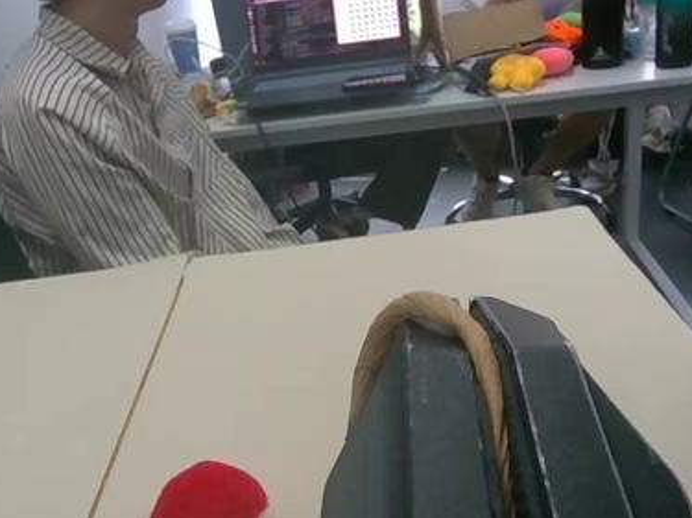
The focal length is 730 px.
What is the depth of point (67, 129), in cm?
84.6
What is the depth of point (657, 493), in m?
0.063
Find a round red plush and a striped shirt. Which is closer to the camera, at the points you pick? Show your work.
Round red plush: at (207, 511), depth ≈ 37.6 cm
Striped shirt: at (109, 172), depth ≈ 87.8 cm
Comparison: 37.6 < 87.8
Closer: round red plush
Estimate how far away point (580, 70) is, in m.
1.279
